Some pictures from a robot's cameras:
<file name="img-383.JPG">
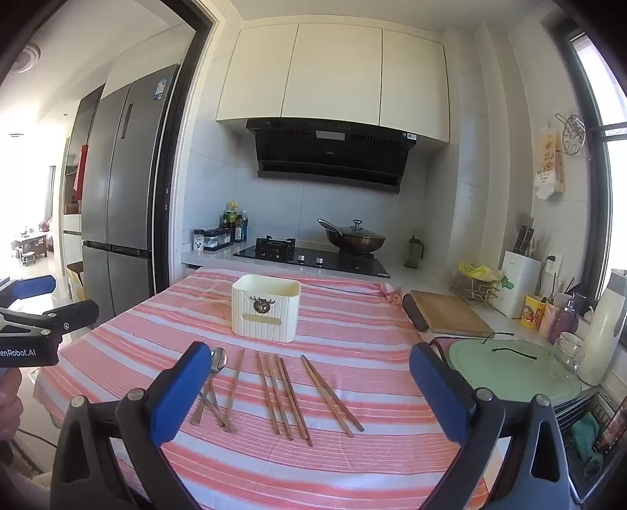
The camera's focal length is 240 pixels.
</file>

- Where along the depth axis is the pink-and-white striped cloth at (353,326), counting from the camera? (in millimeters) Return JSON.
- {"result_mm": 696}
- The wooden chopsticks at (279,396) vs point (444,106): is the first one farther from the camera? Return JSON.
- {"result": false}
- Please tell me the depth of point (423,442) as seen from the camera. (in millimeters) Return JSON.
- {"result_mm": 289}
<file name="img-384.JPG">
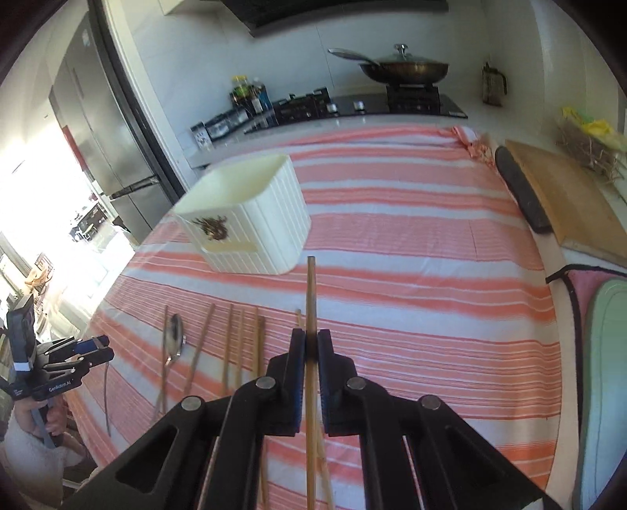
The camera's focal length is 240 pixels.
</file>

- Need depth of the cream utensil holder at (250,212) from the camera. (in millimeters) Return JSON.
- {"result_mm": 255}
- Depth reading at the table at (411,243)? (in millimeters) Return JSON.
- {"result_mm": 309}
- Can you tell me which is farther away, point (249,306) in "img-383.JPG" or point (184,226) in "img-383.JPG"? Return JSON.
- {"result": "point (184,226) in \"img-383.JPG\""}
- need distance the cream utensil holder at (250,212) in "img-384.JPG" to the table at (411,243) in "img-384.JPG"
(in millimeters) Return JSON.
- {"result_mm": 214}
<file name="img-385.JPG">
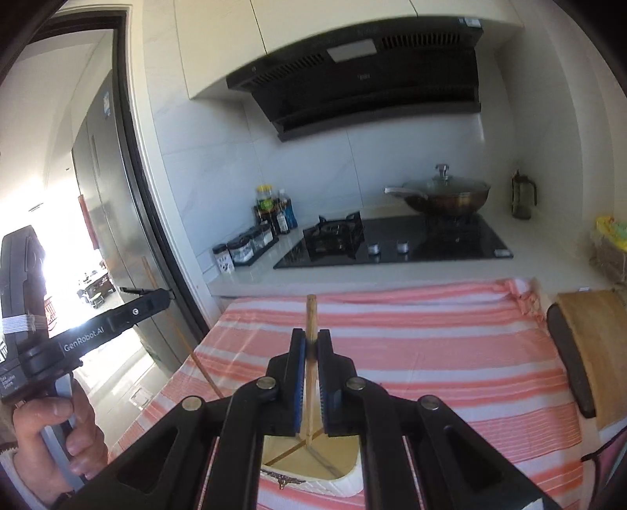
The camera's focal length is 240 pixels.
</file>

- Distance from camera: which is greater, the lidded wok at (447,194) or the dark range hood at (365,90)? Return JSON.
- {"result": "dark range hood"}
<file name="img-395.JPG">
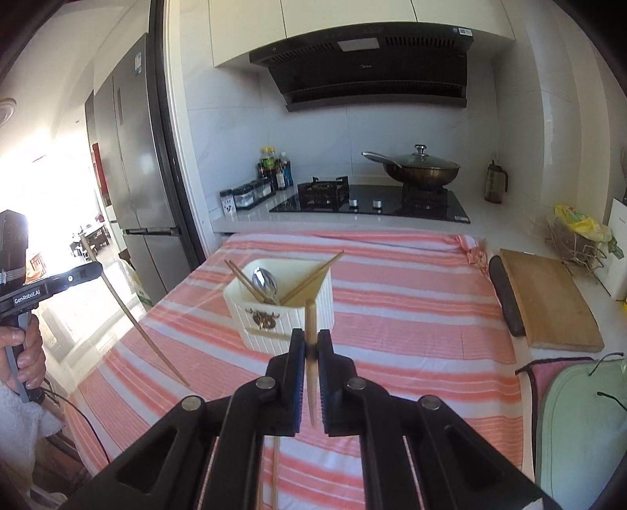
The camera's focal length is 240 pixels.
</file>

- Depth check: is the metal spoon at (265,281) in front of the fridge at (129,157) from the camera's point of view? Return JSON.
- {"result": true}
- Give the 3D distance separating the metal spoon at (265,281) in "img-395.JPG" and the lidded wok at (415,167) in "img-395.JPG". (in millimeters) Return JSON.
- {"result_mm": 630}
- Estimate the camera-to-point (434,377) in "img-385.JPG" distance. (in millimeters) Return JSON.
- {"result_mm": 350}
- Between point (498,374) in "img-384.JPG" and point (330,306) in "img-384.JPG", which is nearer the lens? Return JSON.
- {"result": "point (498,374) in \"img-384.JPG\""}
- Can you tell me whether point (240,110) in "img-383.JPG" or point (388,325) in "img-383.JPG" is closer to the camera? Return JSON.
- {"result": "point (388,325) in \"img-383.JPG\""}
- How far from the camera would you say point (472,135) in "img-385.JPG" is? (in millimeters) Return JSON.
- {"result_mm": 721}
